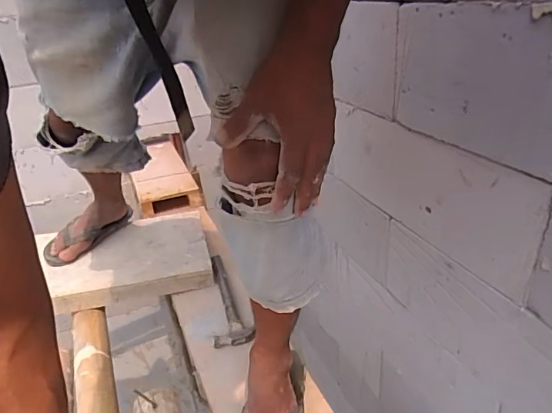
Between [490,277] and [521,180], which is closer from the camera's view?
[521,180]

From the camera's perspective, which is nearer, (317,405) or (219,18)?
(219,18)

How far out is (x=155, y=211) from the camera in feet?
4.665

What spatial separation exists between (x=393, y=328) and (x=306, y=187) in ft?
2.483

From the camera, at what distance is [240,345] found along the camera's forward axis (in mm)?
848

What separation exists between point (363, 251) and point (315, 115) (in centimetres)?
72.9

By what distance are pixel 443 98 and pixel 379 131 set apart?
8.33 inches

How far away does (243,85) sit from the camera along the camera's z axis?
16.64 inches

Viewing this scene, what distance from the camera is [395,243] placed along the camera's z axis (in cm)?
95.8

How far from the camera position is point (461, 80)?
2.213 feet

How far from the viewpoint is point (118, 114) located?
639 millimetres

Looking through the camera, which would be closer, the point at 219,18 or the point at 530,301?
the point at 219,18

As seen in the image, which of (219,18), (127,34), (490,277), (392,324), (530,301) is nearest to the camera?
(219,18)

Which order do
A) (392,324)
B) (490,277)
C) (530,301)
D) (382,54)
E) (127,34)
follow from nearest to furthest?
(127,34)
(530,301)
(490,277)
(382,54)
(392,324)

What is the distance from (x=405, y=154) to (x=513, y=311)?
0.353 metres

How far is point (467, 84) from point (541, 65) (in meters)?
0.131

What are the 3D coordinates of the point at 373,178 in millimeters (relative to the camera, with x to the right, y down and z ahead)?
(221, -60, 983)

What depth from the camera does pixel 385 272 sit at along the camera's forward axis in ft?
3.367

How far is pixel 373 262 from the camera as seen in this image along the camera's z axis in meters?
1.068

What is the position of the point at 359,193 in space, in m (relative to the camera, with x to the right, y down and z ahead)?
(0.203, -0.029, 1.040)

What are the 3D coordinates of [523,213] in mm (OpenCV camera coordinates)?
(355, 11, 613)

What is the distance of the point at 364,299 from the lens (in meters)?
1.176

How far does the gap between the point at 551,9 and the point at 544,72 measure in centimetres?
6.8
